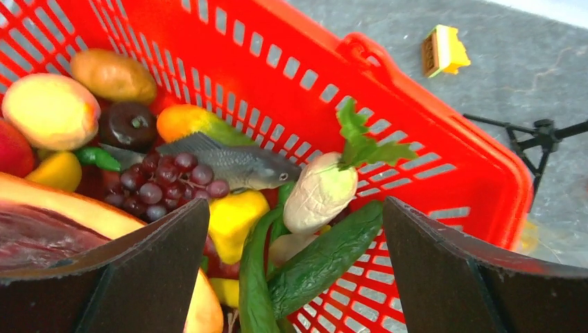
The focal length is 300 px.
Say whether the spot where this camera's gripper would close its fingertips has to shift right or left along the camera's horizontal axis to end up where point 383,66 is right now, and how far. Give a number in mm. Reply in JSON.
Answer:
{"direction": "right", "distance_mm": 55}

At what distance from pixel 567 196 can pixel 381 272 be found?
0.46m

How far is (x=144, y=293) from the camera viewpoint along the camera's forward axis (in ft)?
0.28

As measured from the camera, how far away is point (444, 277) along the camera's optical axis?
0.283ft

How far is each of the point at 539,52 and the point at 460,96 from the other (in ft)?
0.75

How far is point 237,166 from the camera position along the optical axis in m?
0.31

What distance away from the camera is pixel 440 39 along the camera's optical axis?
482 mm

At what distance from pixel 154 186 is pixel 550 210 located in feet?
1.98

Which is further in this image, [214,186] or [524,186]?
[214,186]

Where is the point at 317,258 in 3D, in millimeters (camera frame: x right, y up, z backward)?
(18, -85, -281)

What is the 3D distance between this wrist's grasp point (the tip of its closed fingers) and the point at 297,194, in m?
0.15

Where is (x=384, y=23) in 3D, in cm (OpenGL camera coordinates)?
(14.5, 24.3, -50.5)

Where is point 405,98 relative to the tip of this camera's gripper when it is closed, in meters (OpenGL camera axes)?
(0.072, 0.064, -0.045)

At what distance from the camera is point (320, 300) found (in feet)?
1.06

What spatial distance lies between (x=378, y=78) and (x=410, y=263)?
0.411 feet

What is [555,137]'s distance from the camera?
0.44 m

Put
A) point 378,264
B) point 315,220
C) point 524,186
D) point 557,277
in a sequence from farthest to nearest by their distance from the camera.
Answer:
point 315,220 > point 378,264 > point 524,186 > point 557,277

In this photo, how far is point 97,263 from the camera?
2.86 inches

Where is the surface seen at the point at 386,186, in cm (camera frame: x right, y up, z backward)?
(8.8, -1.9, -30.2)

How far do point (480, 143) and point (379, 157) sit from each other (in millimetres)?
69

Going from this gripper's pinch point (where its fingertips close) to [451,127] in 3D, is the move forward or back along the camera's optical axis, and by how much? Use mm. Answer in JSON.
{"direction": "forward", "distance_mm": 46}

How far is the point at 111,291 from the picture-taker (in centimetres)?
7.1

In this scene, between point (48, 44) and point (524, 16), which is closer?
point (48, 44)

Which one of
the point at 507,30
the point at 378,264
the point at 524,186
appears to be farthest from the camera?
the point at 507,30

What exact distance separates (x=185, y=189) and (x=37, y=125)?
0.15 m

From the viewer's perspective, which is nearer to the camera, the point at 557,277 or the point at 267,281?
the point at 557,277

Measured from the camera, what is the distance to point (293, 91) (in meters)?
0.25
